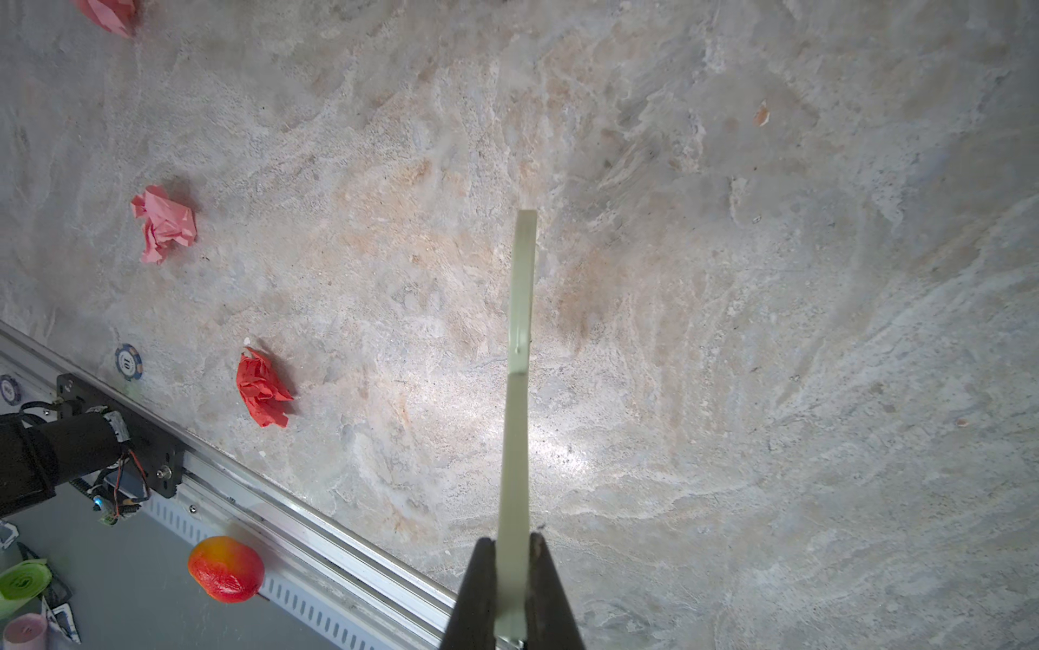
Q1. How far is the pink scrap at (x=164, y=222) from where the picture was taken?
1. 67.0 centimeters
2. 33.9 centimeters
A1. 2

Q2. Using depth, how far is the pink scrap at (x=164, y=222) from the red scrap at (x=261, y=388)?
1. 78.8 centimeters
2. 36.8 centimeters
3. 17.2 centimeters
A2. 3

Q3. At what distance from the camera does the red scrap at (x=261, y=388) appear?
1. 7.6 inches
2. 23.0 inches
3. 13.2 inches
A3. 3

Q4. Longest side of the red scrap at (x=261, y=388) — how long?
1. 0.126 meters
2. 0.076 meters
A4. 2

